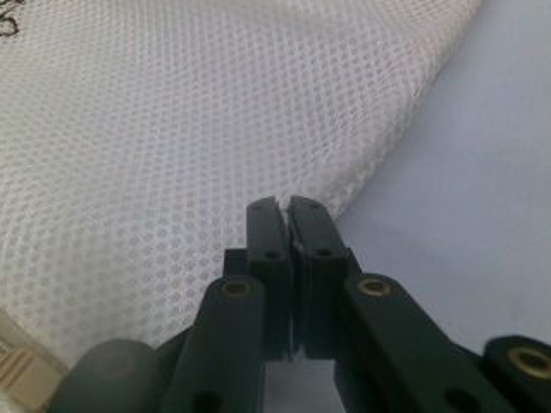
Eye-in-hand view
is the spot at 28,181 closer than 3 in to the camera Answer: nope
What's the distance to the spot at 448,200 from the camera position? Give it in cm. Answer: 13.1 cm
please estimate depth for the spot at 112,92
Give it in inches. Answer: 6.4 in
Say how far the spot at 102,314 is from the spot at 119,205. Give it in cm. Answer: 3.8 cm
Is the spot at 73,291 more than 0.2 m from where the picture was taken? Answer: nope
